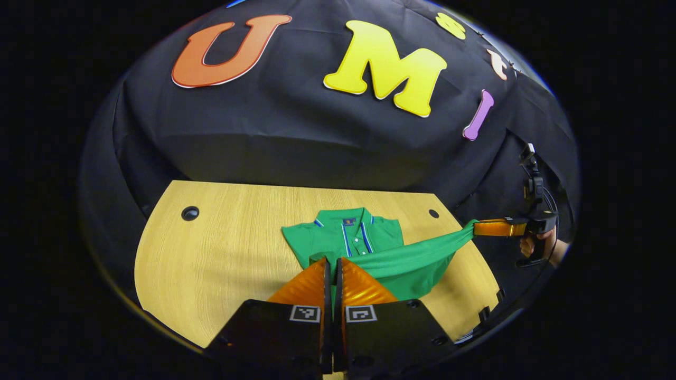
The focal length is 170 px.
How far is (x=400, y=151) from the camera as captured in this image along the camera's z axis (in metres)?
0.501

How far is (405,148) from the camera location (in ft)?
1.629

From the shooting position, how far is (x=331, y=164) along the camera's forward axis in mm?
479

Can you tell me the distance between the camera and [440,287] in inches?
12.23

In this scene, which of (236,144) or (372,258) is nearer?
(372,258)

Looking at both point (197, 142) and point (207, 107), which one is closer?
point (207, 107)

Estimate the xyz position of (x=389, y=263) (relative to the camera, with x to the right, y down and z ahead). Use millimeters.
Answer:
(65, 100, 185)

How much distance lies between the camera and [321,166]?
18.72 inches

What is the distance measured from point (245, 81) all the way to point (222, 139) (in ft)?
0.574

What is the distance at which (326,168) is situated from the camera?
0.486 m

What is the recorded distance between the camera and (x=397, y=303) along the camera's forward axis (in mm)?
65

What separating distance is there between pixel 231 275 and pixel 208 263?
0.198 ft

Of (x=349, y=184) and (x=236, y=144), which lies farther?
(x=349, y=184)

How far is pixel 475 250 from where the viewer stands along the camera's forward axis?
17.59 inches

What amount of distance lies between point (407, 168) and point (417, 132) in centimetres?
16.0

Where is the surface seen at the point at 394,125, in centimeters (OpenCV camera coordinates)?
(16.4, -21.6, 43.0)

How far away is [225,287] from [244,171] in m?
0.343

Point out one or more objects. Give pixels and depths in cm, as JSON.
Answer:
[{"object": "wooden table", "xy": [222, 253], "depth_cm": 27.1}, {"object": "green shirt", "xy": [364, 248], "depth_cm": 38.5}]
